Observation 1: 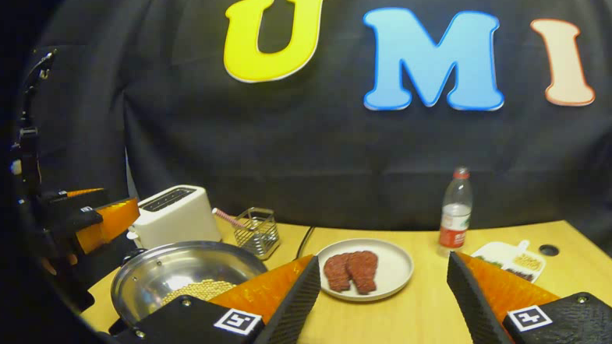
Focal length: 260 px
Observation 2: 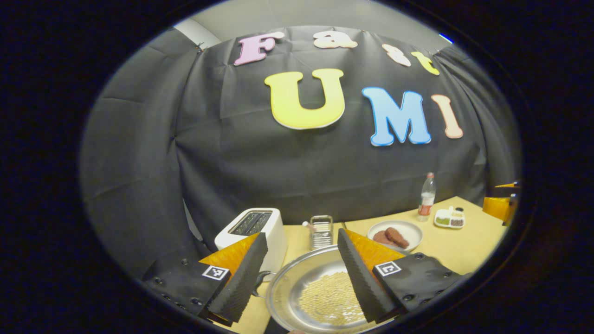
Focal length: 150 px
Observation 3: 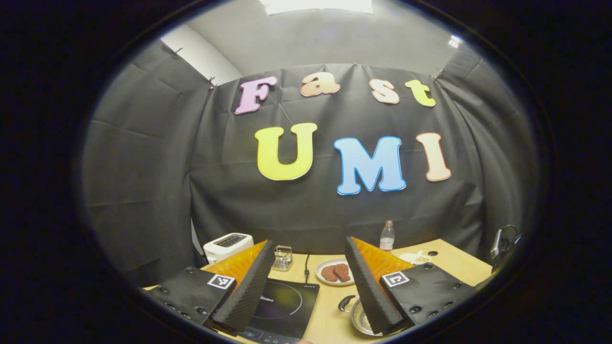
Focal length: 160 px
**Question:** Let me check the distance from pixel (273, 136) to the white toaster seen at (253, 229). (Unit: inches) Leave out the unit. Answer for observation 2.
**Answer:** 16

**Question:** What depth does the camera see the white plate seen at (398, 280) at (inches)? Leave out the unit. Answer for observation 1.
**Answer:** 16

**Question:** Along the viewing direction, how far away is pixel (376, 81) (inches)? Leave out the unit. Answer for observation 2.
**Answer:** 21

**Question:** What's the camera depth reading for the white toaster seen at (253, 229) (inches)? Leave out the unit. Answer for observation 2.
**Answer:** 13

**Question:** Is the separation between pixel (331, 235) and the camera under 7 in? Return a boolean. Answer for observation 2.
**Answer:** false

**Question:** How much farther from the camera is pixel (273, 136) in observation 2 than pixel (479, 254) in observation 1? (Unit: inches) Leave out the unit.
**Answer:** 7

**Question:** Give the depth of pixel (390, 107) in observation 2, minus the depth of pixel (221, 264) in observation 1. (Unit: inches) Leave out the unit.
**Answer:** 6

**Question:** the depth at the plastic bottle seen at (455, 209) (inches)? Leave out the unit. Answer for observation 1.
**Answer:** 17

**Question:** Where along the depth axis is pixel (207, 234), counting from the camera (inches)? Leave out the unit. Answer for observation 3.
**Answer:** 32

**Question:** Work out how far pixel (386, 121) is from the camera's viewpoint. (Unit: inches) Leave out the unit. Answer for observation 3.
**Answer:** 30

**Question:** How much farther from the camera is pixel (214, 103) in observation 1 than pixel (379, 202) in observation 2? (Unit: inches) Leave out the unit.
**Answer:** 4

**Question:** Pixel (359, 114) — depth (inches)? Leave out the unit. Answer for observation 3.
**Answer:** 31

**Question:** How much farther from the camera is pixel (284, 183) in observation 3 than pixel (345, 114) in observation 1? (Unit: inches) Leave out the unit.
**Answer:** 8

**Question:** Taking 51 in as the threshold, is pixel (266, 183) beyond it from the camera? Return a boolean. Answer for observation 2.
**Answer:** false

